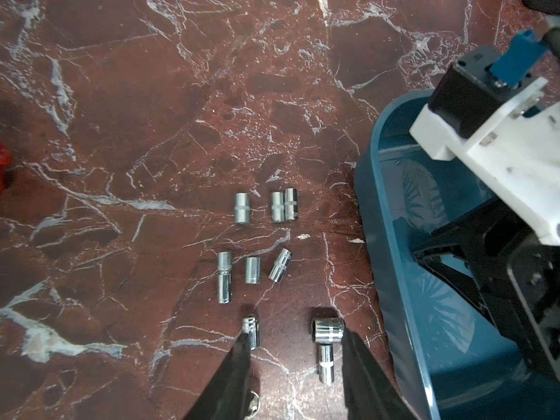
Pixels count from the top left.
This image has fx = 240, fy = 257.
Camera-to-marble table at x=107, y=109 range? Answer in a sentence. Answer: The range from the camera to the marble table at x=107, y=109 is 215 millimetres.
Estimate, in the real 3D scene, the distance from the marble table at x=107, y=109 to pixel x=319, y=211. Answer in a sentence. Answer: A straight line from the marble table at x=107, y=109 to pixel x=319, y=211 would be 201 millimetres long.
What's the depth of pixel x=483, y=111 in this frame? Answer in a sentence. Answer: Measured from the camera, pixel x=483, y=111 is 104 millimetres away.
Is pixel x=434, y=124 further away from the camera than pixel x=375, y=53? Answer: no
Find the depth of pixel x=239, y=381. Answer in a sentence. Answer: From the viewpoint of this photo, pixel x=239, y=381 is 75 millimetres away.
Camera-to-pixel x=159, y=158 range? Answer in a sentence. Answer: From the lens, pixel x=159, y=158 is about 210 millimetres away.
